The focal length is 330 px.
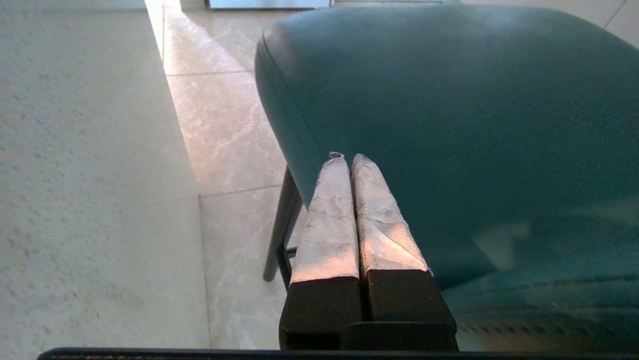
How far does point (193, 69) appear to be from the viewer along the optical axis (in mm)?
1342

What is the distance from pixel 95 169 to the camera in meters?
0.224

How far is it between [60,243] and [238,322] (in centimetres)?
63.1

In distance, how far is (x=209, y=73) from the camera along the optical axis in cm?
133.8

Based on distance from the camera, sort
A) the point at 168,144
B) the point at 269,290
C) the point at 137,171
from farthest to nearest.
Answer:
the point at 269,290, the point at 168,144, the point at 137,171

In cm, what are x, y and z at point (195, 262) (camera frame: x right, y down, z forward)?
(-27.1, 16.6, 68.8)

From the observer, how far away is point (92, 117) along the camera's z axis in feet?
0.756

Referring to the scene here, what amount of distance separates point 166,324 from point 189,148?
769 millimetres

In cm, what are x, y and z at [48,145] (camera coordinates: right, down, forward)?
(-14.2, -2.0, 16.5)

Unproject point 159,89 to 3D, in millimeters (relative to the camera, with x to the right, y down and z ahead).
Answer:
(-274, -159, 540)

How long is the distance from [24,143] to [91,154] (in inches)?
3.08

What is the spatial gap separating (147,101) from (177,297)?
0.901ft

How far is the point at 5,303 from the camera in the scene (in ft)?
0.395

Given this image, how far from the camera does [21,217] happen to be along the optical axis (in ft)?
0.444

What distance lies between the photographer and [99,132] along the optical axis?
240 millimetres

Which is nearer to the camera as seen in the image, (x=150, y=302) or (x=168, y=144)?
(x=150, y=302)

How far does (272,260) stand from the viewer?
0.688 meters

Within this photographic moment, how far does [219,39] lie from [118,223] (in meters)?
1.459

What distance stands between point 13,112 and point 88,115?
0.285ft

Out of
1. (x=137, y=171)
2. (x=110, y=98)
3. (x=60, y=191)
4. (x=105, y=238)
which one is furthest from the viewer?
(x=137, y=171)

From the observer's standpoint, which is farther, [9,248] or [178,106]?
[178,106]

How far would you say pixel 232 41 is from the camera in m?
1.495

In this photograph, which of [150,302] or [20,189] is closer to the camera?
[20,189]
